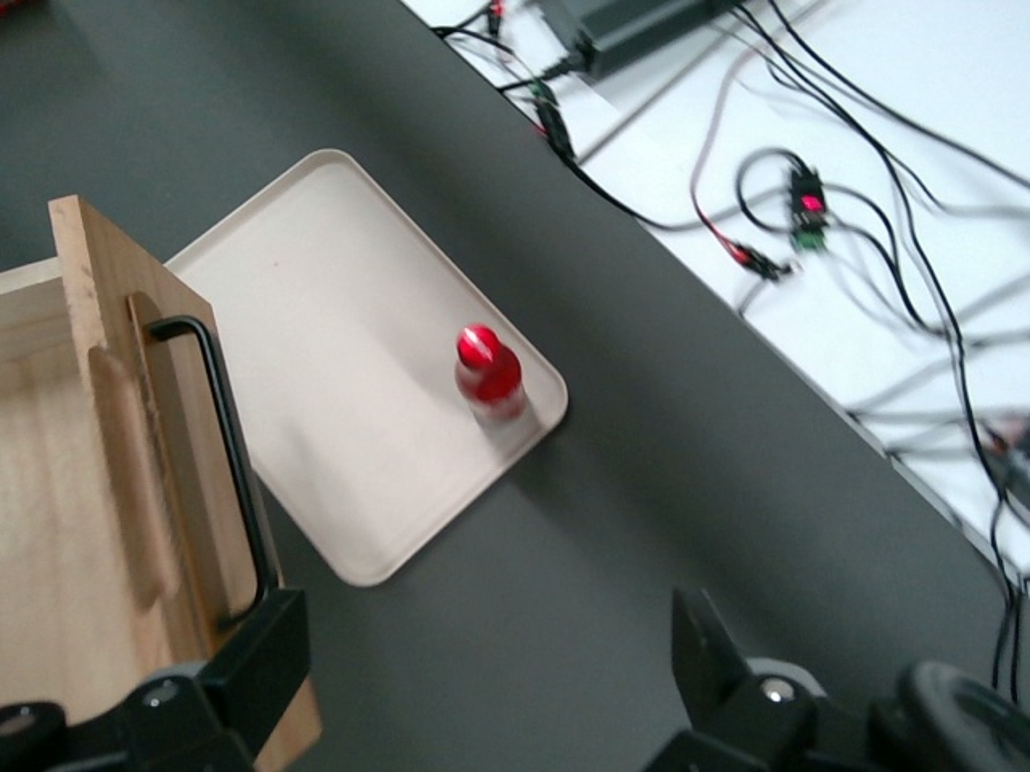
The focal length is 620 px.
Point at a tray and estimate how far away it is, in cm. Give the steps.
Position in the image: (341, 309)
Opposite edges: (221, 223), (473, 501)
Size in pixels = √((473 - 221)² + (501 - 223)²) = 375 px
Physical size ≈ 38.5 cm
Depth = focal length × physical size / size in pixels = 620 × 38.5 / 375 = 63.7 cm
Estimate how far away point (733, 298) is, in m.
0.611
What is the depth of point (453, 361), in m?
0.602
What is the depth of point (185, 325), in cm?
32.7
